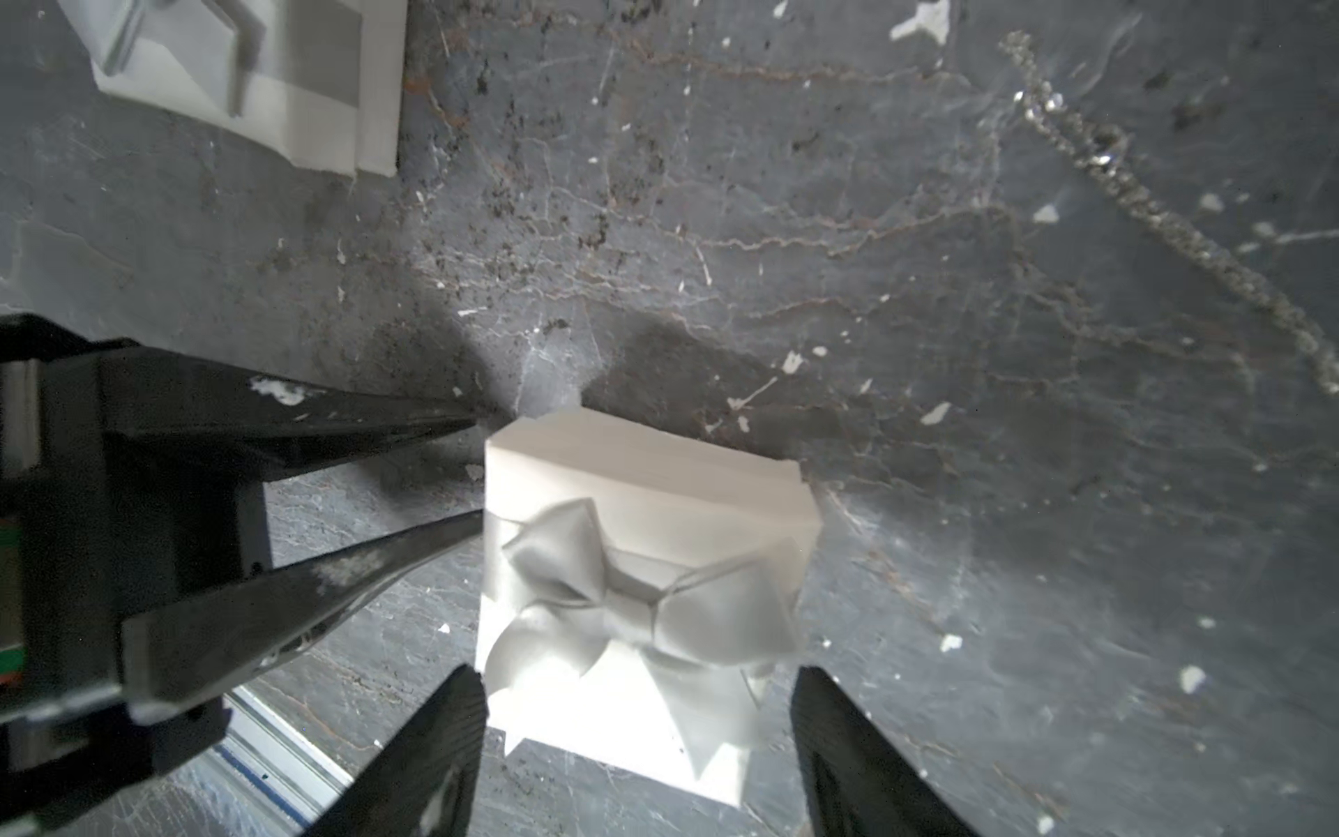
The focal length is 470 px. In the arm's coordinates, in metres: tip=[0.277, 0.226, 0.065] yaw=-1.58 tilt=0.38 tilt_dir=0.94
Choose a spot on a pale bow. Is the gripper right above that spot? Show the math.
Pale bow: at (630, 586)
Spot straight below the gripper: (676, 671)
Offset right in the image ≈ -0.012 m
Offset up in the image ≈ 0.015 m
Image right, in the arm's axes = (cos(yaw), sin(yaw)) = (cos(-1.58), sin(-1.58)) = (-0.009, -1.000)
Image up, in the arm's axes = (-sin(yaw), cos(yaw)) = (1.000, -0.009)
Move = offset right × image right + offset up × image up = -0.012 × (-0.009, -1.000) + 0.015 × (1.000, -0.009) = (0.015, 0.012) m
Goal = tip + move = (0.277, 0.226) + (0.015, 0.012) = (0.292, 0.238) m
Length of the move = √(0.015² + 0.012²) = 0.019 m
Lined up (within 0.02 m)? 0.019 < 0.02, so yes
